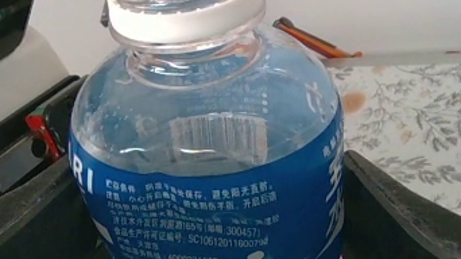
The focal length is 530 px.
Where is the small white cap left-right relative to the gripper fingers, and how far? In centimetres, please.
1.4 cm to the left.
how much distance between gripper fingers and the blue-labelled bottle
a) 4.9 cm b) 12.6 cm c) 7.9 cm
a) 4.9 cm
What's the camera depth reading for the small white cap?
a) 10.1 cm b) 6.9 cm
a) 10.1 cm
